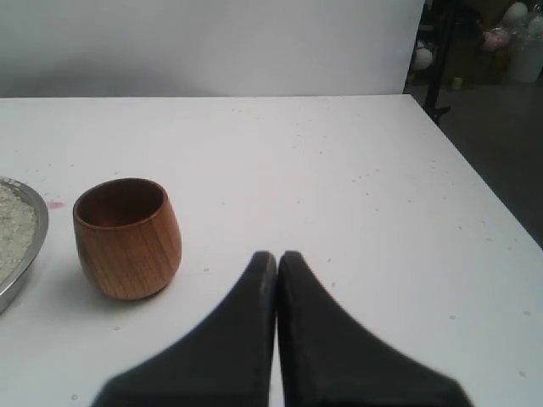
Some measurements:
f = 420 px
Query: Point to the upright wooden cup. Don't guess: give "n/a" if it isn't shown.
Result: (128,242)
